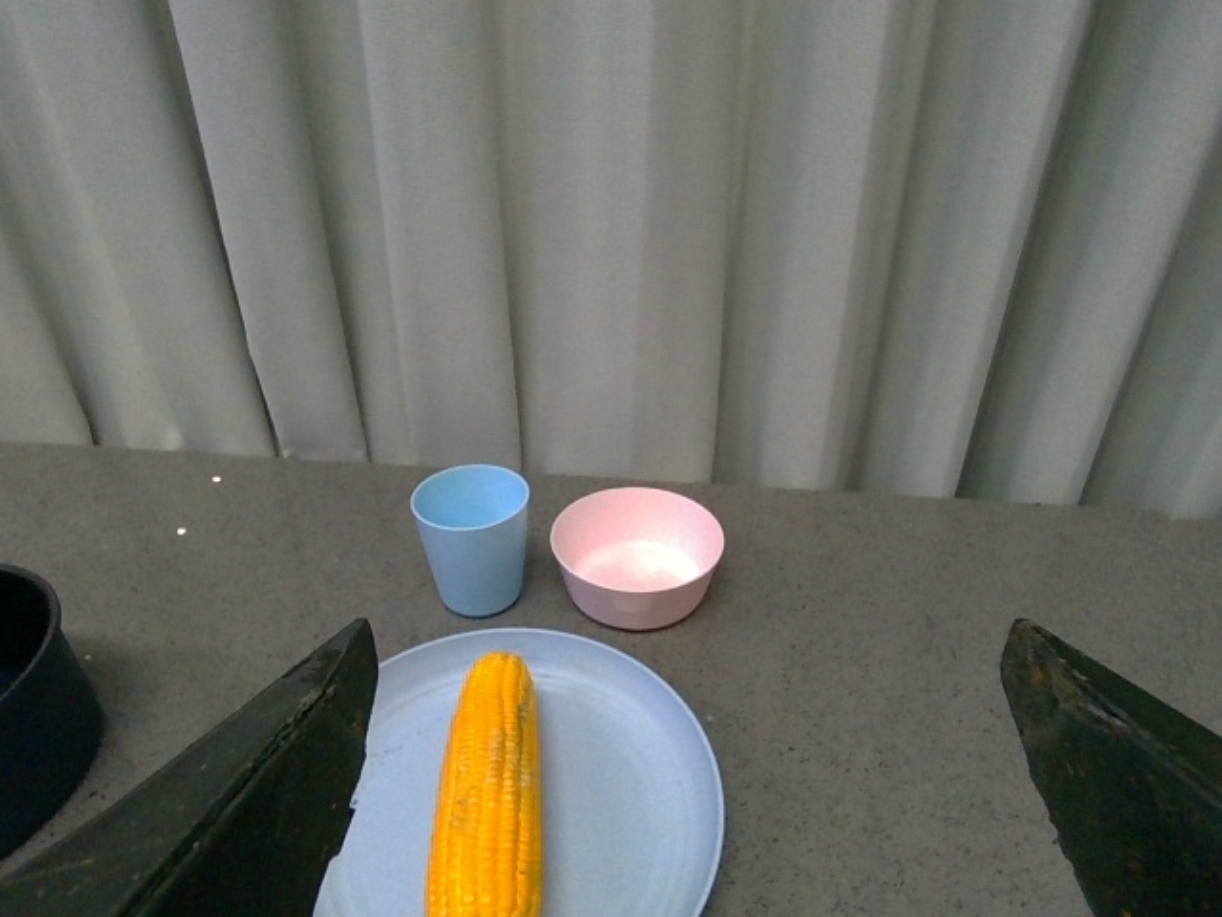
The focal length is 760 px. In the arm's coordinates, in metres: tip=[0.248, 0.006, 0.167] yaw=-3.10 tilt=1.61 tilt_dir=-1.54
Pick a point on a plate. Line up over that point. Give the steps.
Plate: pixel (634, 803)
Going straight down, the gripper lands: below the picture
Offset right in the picture ≈ 0.000 m
Offset up in the picture ≈ 0.182 m
Picture right, in the arm's axes = (cos(yaw), sin(yaw)) = (cos(-3.10), sin(-3.10)) = (-0.999, -0.042)
Picture up, in the arm's axes = (-sin(yaw), cos(yaw)) = (0.042, -0.999)
Move = offset right × picture right + offset up × picture up = 0.000 × (-0.999, -0.042) + 0.182 × (0.042, -0.999) = (0.008, -0.182) m
Goal = tip + move = (0.248, 0.006) + (0.008, -0.182) = (0.256, -0.176) m
Length of the move = √(0.008² + (-0.182)²) = 0.182 m
Lined up before moving (within 0.02 m)? 0.182 ≥ 0.02, so no
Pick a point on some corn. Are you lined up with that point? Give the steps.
Corn: pixel (485, 858)
Going straight down, the gripper lands: below the picture
Offset right in the picture ≈ -0.062 m
Offset up in the picture ≈ 0.118 m
Picture right, in the arm's axes = (cos(yaw), sin(yaw)) = (cos(-3.10), sin(-3.10)) = (-0.999, -0.042)
Picture up, in the arm's axes = (-sin(yaw), cos(yaw)) = (0.042, -0.999)
Move = offset right × picture right + offset up × picture up = -0.062 × (-0.999, -0.042) + 0.118 × (0.042, -0.999) = (0.067, -0.115) m
Goal = tip + move = (0.248, 0.006) + (0.067, -0.115) = (0.315, -0.109) m
Length of the move = √(0.067² + (-0.115)²) = 0.133 m
Lined up (within 0.02 m)? 0.133 ≥ 0.02, so no
